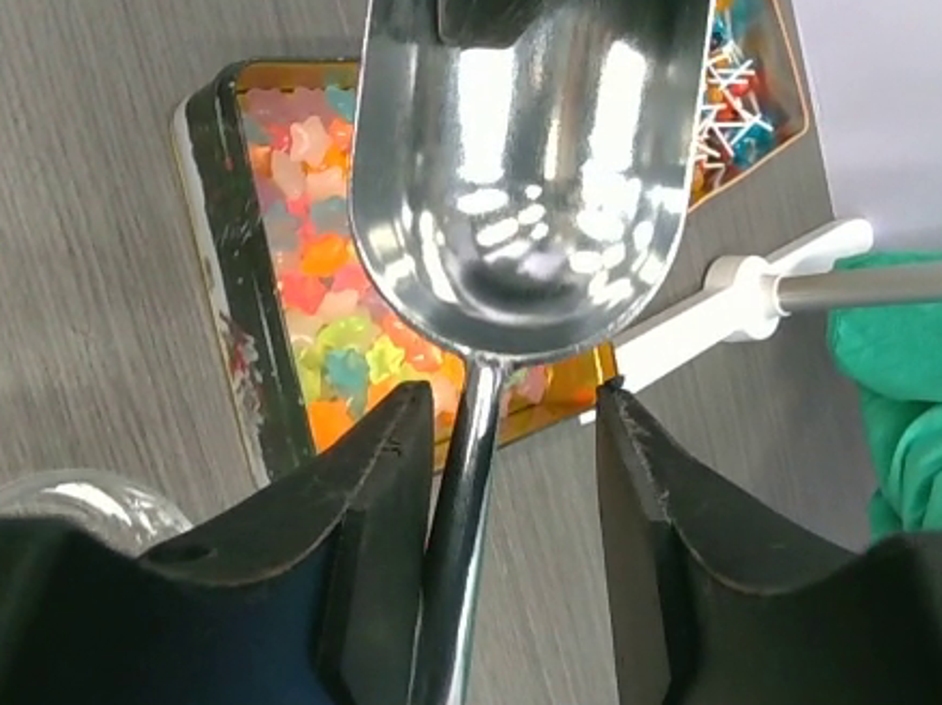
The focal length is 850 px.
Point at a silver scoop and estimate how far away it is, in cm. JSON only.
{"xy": [519, 177], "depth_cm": 15.2}
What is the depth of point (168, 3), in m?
0.331
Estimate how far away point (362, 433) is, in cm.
11.7
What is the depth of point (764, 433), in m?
0.602
